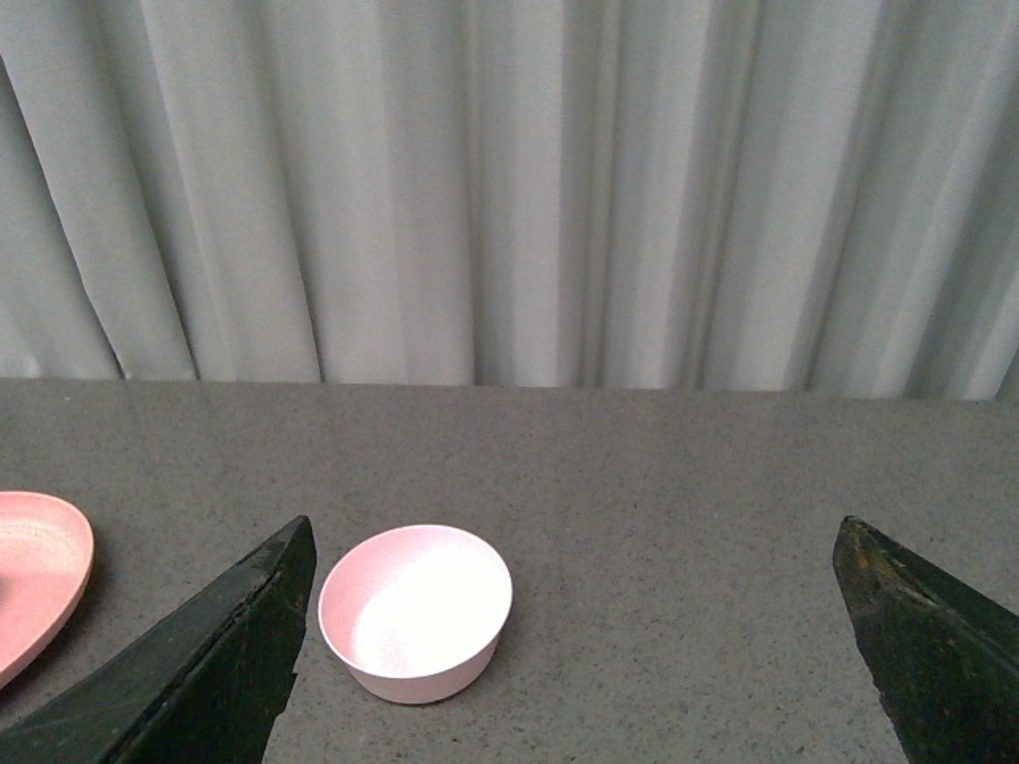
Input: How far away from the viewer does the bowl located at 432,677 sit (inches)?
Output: 14.1 inches
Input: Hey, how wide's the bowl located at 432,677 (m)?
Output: 0.121 meters
